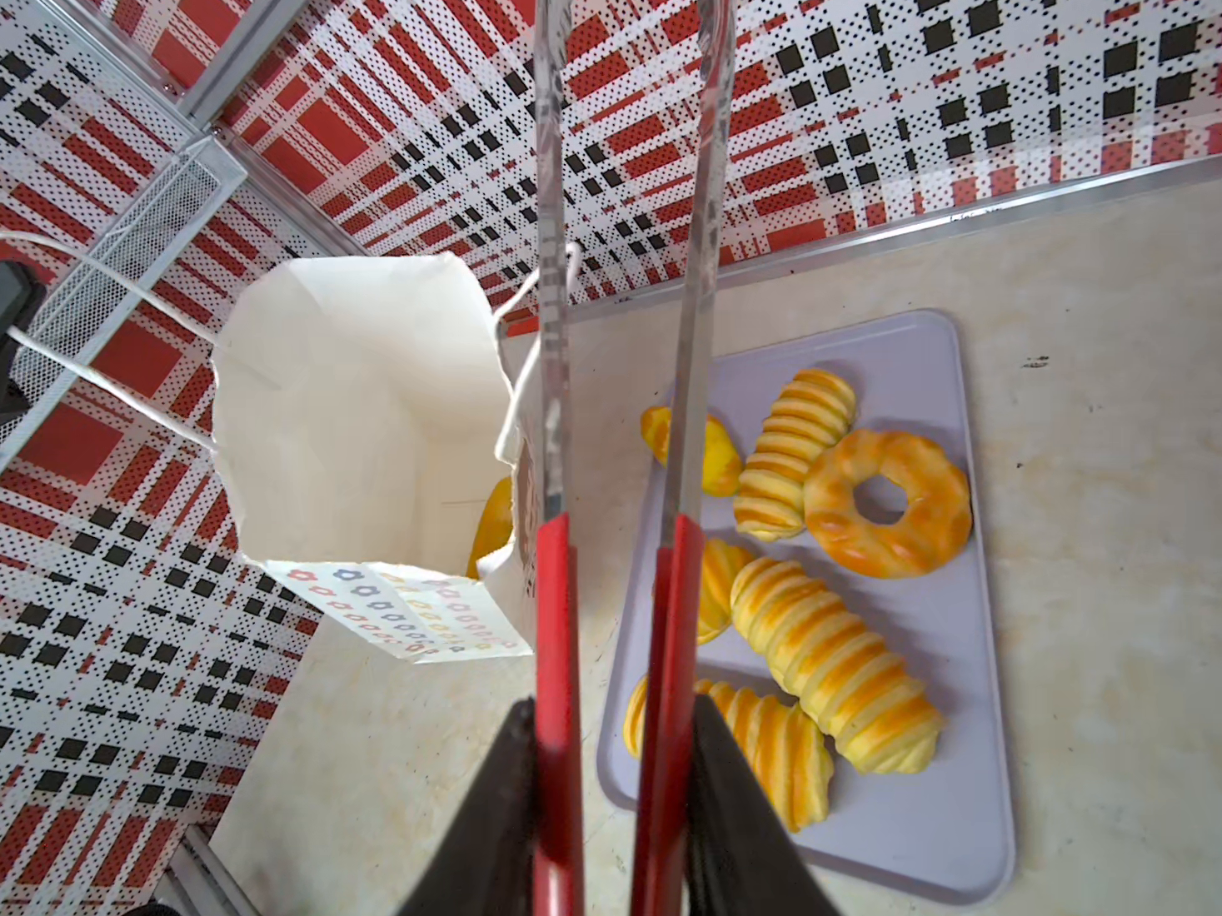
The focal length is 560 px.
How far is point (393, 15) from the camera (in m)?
0.554
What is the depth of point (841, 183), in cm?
58.0
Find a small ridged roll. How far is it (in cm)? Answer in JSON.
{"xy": [815, 410], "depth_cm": 44.4}
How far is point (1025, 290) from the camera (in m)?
0.438
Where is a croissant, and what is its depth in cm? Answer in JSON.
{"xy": [831, 660], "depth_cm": 33.3}
